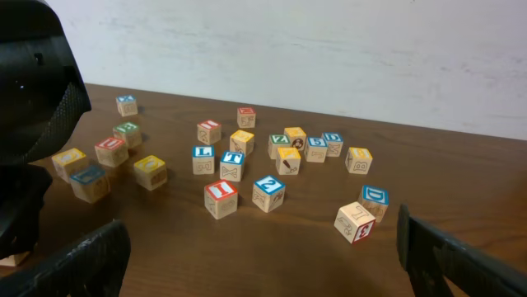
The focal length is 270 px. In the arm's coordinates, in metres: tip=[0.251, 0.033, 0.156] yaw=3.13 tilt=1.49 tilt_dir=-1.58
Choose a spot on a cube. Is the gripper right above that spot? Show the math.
Cube: at (356, 219)
Going straight down, the gripper lands: below the image
Gap right in the image ≈ 0.112 m
Gap up in the image ≈ 0.156 m
Image right, in the arm's axes = (cos(yaw), sin(yaw)) = (cos(3.13), sin(3.13)) = (-1.000, 0.012)
Image up, in the arm's axes = (-sin(yaw), cos(yaw)) = (-0.012, -1.000)
Move = gap right · image right + gap up · image up = 0.112 · (-1.000, 0.012) + 0.156 · (-0.012, -1.000) = (-0.114, -0.155) m
Target = tip + move = (0.251, 0.033) + (-0.114, -0.155) = (0.137, -0.122) m
Distance to move = √((-0.114)² + (-0.155)²) = 0.192 m
Lined up (within 0.02 m)? 0.192 ≥ 0.02, so no
